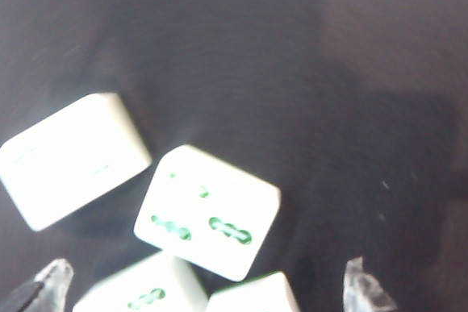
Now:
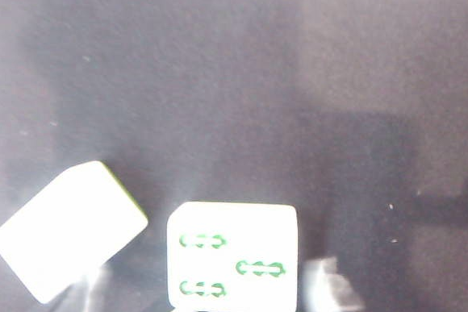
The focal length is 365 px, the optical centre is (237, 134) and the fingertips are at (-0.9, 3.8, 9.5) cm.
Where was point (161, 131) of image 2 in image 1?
[179, 75]
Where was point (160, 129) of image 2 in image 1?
[179, 73]
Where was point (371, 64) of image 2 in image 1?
[405, 43]
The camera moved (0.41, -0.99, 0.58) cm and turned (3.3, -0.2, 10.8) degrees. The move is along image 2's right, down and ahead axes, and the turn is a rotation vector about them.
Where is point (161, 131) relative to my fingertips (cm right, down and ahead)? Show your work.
In image 1: (179, 75)
Lens distortion: small
With the camera's turn undone = (179, 75) rotated by (-3.3, 0.2, -10.8) degrees = (173, 108)
Disparity in y = 108 − 131 = -23 px
Pixels from centre = 108 − 134 = -26 px
Depth = (focal length × move down − pixels from centre × move ahead) ÷ disparity = (365 × (-0.99) − (-26) × 0.58) ÷ (-23) = (-361.35 − (-15.08)) ÷ (-23) = -346.27 ÷ (-23) = 15.1 cm
Right of the camera = (x − centre x) × depth ÷ focal length = (161 − 237) × 15.1 ÷ 365 = -3.1 cm
Down from the camera = (y − centre y) × depth ÷ focal length = (131 − 134) × 15.1 ÷ 365 = -0.1 cm
Offset = (right, down, depth) − fingertips = (-3.1, -0.1, 15.1) − (-0.9, 3.8, 9.5) = (-2.2, -3.9, 5.6) cm
Between the fingers? no
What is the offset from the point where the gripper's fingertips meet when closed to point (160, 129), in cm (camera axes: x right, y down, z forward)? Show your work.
In image 1: (179, 73)
Lens distortion: small
With the camera's turn undone = (179, 73) rotated by (-3.3, 0.2, -10.8) degrees = (172, 106)
Disparity in y = 106 − 129 = -23 px
Pixels from centre = 106 − 134 = -28 px
Depth = (focal length × move down − pixels from centre × move ahead) ÷ disparity = (365 × (-0.99) − (-28) × 0.58) ÷ (-23) = (-361.35 − (-16.24)) ÷ (-23) = -345.11 ÷ (-23) = 15.0 cm
Right of the camera = (x − centre x) × depth ÷ focal length = (160 − 237) × 15.0 ÷ 365 = -3.2 cm
Down from the camera = (y − centre y) × depth ÷ focal length = (129 − 134) × 15.0 ÷ 365 = -0.2 cm
Offset = (right, down, depth) − fingertips = (-3.2, -0.2, 15.0) − (-0.9, 3.8, 9.5) = (-2.3, -4.0, 5.5) cm
Between the fingers? no
